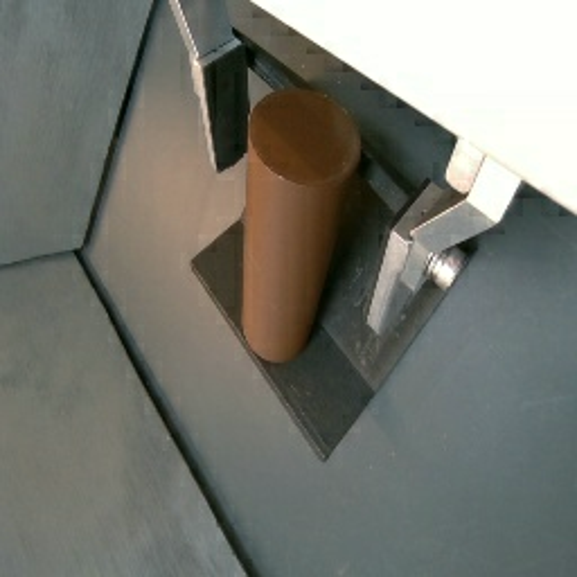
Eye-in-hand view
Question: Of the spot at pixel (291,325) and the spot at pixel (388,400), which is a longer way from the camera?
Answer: the spot at pixel (388,400)

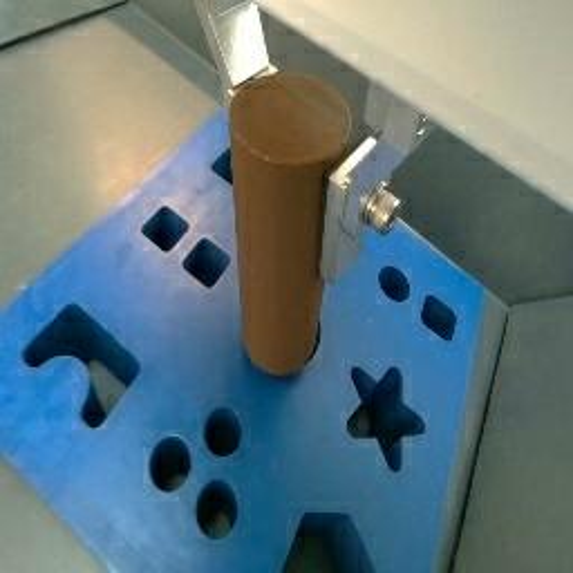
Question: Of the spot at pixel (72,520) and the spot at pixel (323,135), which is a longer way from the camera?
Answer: the spot at pixel (72,520)

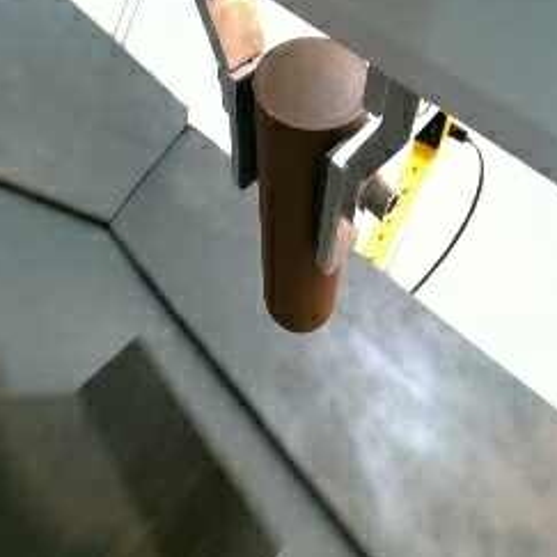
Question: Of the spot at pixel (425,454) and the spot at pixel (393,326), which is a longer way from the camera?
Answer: the spot at pixel (393,326)

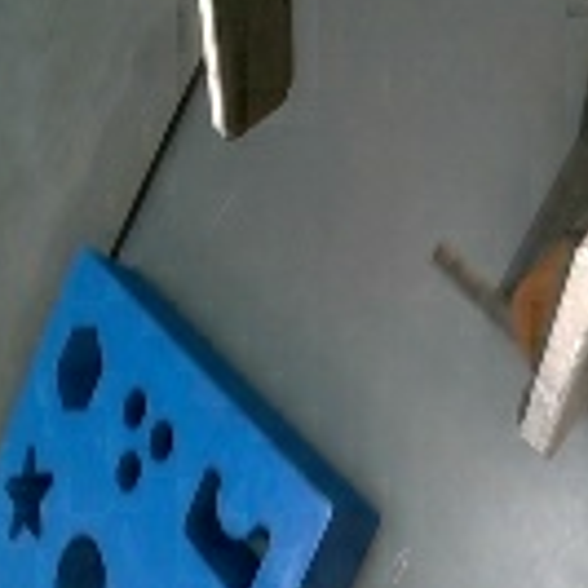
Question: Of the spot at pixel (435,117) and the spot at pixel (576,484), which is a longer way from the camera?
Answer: the spot at pixel (435,117)

